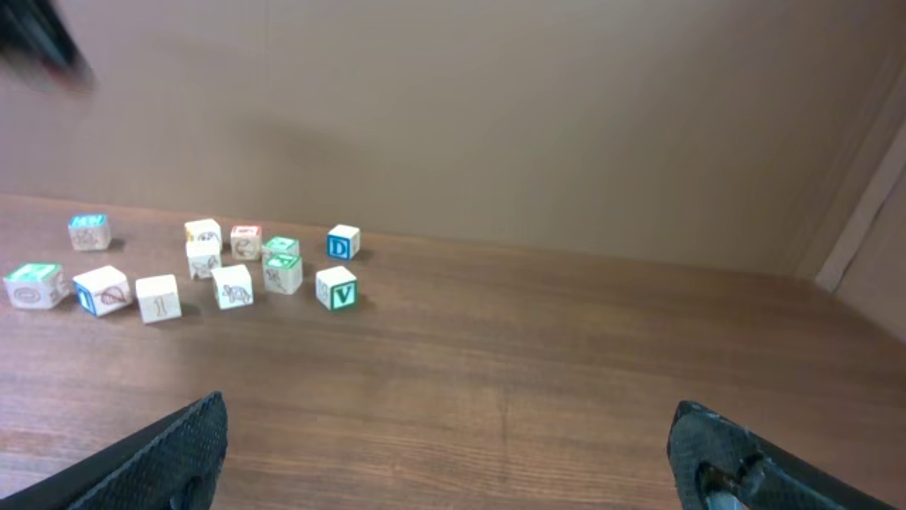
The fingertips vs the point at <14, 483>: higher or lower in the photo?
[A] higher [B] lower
A
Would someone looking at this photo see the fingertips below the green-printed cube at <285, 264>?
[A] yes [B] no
A
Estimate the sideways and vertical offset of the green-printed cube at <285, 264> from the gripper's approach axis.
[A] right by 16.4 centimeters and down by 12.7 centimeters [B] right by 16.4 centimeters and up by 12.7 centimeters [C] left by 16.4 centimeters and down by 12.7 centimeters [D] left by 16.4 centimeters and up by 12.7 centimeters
C
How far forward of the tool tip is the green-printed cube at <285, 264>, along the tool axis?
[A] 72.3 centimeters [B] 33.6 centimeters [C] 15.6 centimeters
B
